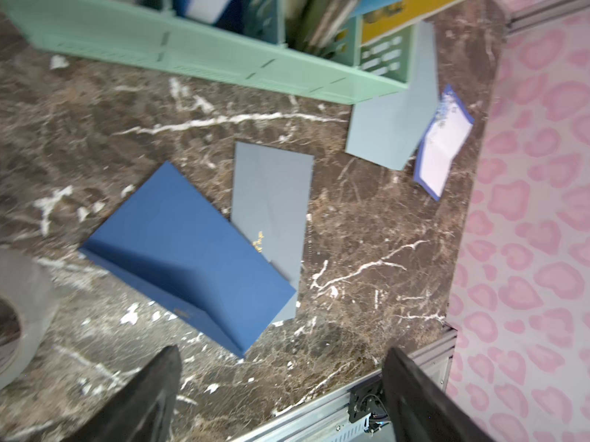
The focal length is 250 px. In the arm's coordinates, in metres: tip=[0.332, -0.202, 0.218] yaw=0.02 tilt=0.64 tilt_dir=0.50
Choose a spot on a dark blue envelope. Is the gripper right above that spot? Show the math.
Dark blue envelope: at (168, 244)
Spot straight below the gripper: (176, 240)
Error right in the image ≈ -0.008 m
Error up in the image ≈ -0.003 m
Image right, in the arm's axes = (cos(yaw), sin(yaw)) = (cos(0.02), sin(0.02)) = (1.000, 0.020)
Image up, in the arm's axes = (-sin(yaw), cos(yaw)) = (-0.020, 1.000)
Move = error right * image right + error up * image up = -0.008 * (1.000, 0.020) + (-0.003) * (-0.020, 1.000) = (-0.008, -0.003) m
Goal = tip + move = (0.332, -0.202) + (-0.008, -0.003) = (0.324, -0.205) m
Length of the move = sqrt((-0.008)^2 + (-0.003)^2) = 0.009 m
Lined up (within 0.02 m)? 0.009 < 0.02, so yes
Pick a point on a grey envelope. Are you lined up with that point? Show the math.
Grey envelope: at (271, 172)
Spot straight below the gripper: (176, 240)
Error right in the image ≈ 0.113 m
Error up in the image ≈ 0.064 m
Image right, in the arm's axes = (cos(yaw), sin(yaw)) = (cos(0.02), sin(0.02)) = (1.000, 0.020)
Image up, in the arm's axes = (-sin(yaw), cos(yaw)) = (-0.020, 1.000)
Move = error right * image right + error up * image up = 0.113 * (1.000, 0.020) + 0.064 * (-0.020, 1.000) = (0.112, 0.066) m
Goal = tip + move = (0.332, -0.202) + (0.112, 0.066) = (0.444, -0.136) m
Length of the move = sqrt(0.112^2 + 0.066^2) = 0.130 m
Lined up (within 0.02 m)? 0.130 >= 0.02, so no
